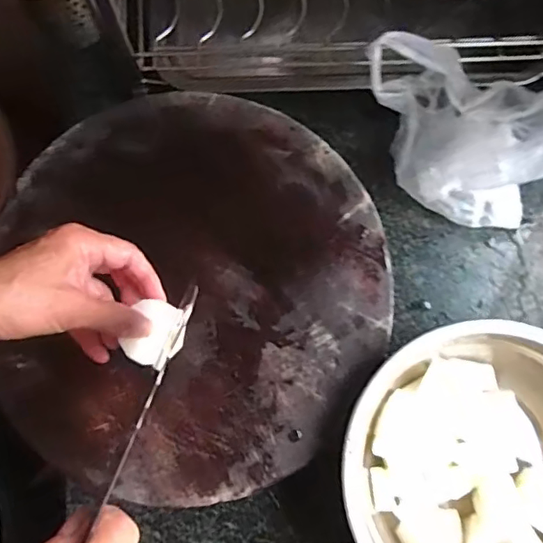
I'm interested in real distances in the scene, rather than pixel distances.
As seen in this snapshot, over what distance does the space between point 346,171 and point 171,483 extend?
0.889ft

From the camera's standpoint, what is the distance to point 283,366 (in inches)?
16.42

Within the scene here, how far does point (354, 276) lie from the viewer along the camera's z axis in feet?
1.409

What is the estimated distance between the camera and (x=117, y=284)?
1.339 ft

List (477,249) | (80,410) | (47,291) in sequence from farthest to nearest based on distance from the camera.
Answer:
(477,249)
(80,410)
(47,291)

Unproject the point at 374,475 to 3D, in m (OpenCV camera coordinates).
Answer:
(0.079, 0.155, 0.431)

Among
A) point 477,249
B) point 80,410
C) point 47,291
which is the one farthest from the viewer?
point 477,249

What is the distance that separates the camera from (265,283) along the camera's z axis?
1.395 feet

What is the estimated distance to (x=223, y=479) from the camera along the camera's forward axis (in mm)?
403

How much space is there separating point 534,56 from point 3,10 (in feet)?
2.463

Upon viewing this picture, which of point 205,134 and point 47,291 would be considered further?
point 205,134

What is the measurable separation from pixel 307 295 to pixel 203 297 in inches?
3.15

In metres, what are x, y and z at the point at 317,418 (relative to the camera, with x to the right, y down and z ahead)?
(0.034, 0.109, 0.416)

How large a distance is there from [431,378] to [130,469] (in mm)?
236

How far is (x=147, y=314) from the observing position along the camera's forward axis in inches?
15.14

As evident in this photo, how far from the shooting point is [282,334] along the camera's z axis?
1.379ft

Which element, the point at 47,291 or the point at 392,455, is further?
the point at 392,455

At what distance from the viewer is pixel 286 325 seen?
421mm

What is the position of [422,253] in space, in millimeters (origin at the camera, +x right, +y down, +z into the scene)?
(131, -16, 477)

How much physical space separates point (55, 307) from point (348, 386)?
0.720ft

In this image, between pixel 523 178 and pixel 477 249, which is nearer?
pixel 523 178

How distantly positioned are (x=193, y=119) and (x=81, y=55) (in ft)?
1.763

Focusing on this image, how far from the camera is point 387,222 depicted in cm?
47.9
